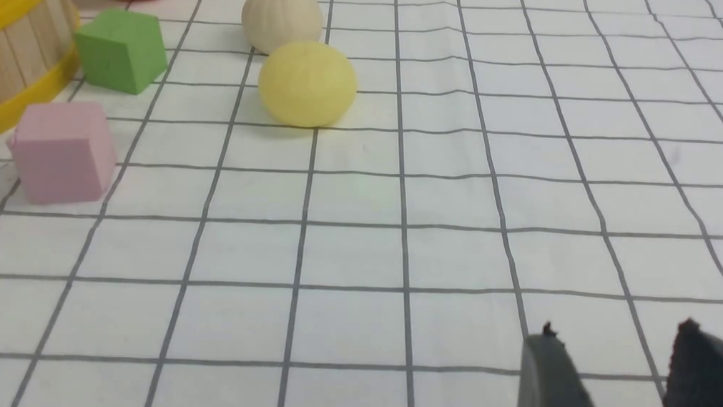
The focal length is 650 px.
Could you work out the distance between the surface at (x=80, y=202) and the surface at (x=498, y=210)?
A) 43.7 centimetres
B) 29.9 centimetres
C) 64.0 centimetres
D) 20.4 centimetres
D
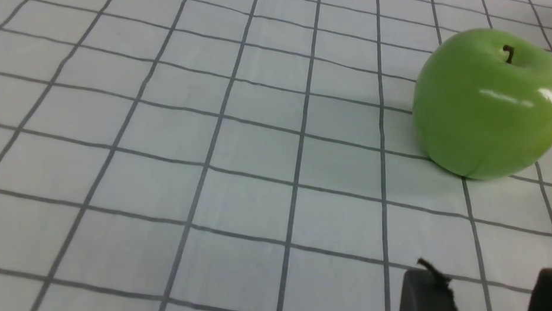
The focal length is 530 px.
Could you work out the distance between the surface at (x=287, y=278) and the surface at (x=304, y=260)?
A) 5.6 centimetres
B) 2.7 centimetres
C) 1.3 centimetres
C
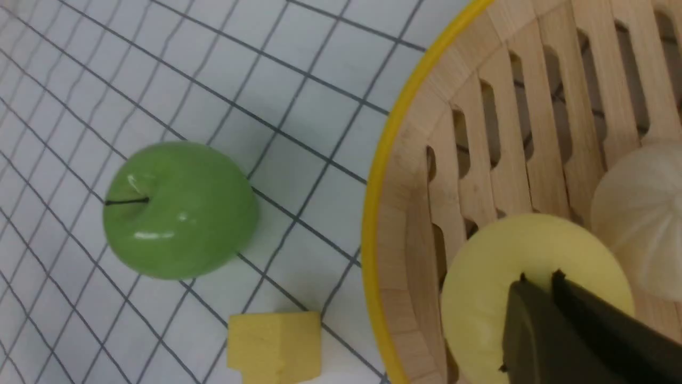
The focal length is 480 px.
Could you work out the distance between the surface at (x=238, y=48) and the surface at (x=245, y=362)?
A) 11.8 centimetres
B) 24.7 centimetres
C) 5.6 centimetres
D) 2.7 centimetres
B
